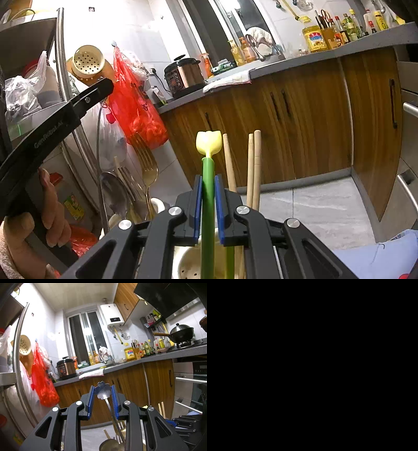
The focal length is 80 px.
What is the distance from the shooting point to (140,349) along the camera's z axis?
119.6 cm

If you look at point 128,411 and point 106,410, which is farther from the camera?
point 106,410

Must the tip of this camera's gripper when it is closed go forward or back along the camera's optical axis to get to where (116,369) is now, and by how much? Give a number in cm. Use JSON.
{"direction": "forward", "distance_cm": 75.5}

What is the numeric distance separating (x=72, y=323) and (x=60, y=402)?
1691 mm

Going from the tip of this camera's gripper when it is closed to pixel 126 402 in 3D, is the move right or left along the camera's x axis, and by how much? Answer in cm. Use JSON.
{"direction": "right", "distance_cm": 2.5}

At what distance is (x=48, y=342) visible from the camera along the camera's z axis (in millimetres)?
984

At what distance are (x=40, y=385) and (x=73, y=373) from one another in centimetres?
52.2

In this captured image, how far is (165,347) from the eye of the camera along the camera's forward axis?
33.09 inches

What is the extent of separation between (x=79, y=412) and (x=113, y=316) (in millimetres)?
1641

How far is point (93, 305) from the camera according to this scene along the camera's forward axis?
1.46 metres

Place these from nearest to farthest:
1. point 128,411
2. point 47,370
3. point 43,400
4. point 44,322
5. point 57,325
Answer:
point 128,411 < point 43,400 < point 47,370 < point 44,322 < point 57,325

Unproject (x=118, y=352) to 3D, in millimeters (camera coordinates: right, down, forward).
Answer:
(265, -286, 1445)

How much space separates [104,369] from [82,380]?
275 millimetres

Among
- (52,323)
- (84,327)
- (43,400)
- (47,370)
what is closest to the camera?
(43,400)

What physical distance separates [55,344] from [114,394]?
1527mm

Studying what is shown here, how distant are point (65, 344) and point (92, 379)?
34.65 inches

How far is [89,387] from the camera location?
890 mm

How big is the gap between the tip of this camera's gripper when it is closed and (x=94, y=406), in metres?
0.89

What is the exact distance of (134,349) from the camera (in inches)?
50.72

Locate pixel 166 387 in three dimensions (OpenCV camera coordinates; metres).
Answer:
(0.588, 0.179, 0.559)

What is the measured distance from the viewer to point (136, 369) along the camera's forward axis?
0.93m

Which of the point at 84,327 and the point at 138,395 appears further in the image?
the point at 84,327

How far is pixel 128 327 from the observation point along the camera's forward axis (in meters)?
1.45

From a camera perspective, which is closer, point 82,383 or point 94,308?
point 82,383

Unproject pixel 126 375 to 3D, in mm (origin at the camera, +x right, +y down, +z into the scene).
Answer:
(271, 87, 918)

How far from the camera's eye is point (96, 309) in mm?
1601

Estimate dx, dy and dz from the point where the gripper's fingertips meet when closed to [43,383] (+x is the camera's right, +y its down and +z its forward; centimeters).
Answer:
(-56.2, 10.5, 45.4)
